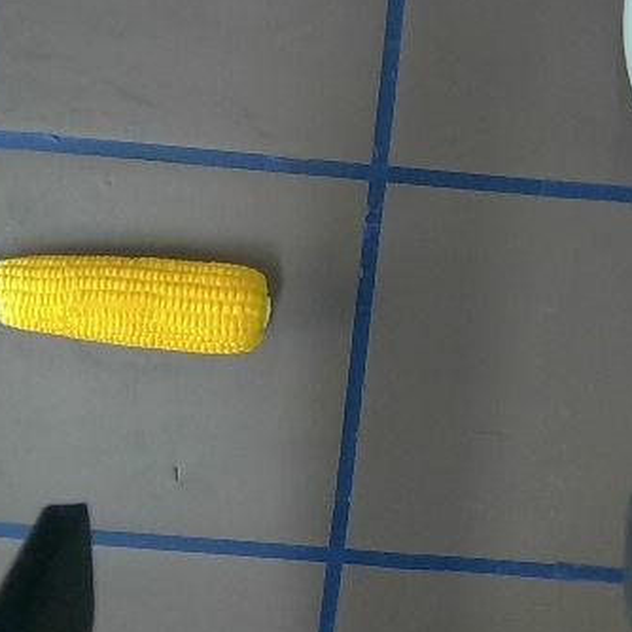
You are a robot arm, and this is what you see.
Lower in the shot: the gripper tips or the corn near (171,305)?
the gripper tips
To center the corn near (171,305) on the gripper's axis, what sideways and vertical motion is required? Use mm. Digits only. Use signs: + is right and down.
(-74, 30)
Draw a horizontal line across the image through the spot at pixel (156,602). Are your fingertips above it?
yes
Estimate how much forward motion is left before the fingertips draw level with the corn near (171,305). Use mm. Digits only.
313
